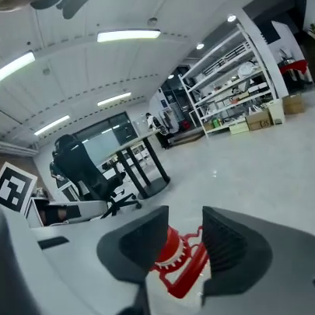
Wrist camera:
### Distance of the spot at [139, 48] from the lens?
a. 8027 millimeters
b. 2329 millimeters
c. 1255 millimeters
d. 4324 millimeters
b. 2329 millimeters

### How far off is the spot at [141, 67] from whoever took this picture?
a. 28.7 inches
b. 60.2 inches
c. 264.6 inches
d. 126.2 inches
d. 126.2 inches

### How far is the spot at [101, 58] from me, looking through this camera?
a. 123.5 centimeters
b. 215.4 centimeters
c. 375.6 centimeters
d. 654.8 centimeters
b. 215.4 centimeters

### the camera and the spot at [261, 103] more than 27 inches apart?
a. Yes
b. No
a. Yes

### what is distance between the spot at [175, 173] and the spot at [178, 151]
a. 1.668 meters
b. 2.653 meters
a. 1.668 meters

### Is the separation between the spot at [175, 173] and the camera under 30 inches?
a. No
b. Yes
a. No

